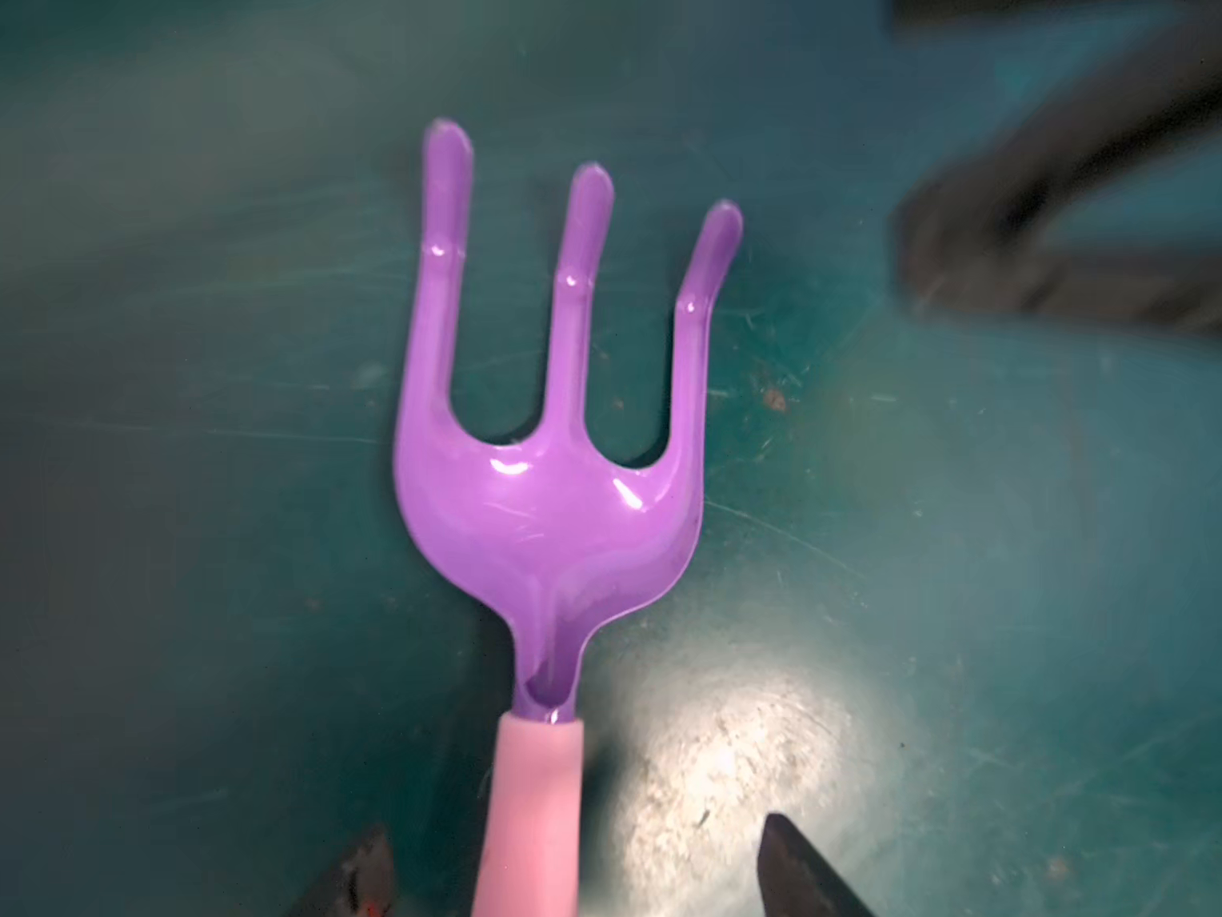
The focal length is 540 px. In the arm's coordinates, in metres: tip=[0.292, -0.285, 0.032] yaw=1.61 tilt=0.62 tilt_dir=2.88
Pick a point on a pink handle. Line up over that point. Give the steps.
Pink handle: at (532, 830)
Going straight down, the gripper lands at: (565, 788)
Error right in the picture ~ -0.007 m
Error up in the picture ~ -0.007 m
Picture right, in the arm's axes = (cos(yaw), sin(yaw)) = (cos(1.61), sin(1.61)) = (-0.039, 0.999)
Picture up, in the arm's axes = (-sin(yaw), cos(yaw)) = (-0.999, -0.039)
Move = error right * picture right + error up * picture up = -0.007 * (-0.039, 0.999) + (-0.007) * (-0.999, -0.039) = (0.007, -0.007) m
Goal = tip + move = (0.292, -0.285) + (0.007, -0.007) = (0.299, -0.292) m
Distance to move = sqrt(0.007**2 + (-0.007)**2) = 0.010 m
Lined up before the move (within 0.02 m)? 0.010 < 0.02, so yes
